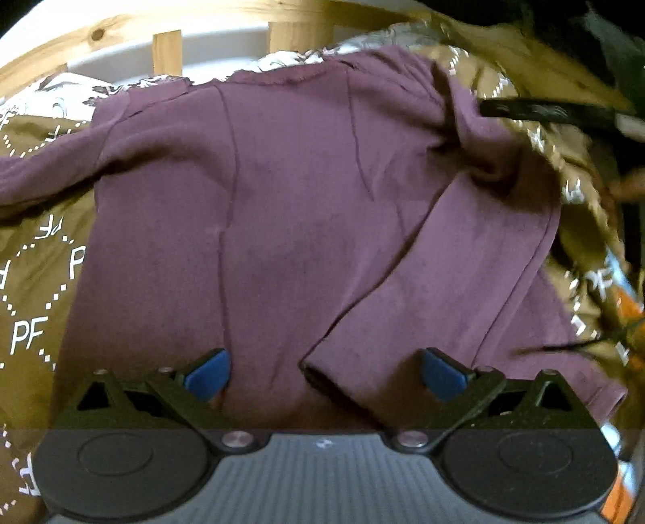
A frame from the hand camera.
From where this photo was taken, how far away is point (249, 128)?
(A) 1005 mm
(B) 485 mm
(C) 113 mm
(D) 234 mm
(D) 234 mm
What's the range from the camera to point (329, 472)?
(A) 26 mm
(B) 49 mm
(B) 49 mm
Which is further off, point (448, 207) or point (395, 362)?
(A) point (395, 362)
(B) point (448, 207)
(B) point (448, 207)
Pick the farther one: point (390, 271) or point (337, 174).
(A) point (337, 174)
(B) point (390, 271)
(A) point (337, 174)
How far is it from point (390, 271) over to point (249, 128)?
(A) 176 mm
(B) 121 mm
(A) 176 mm
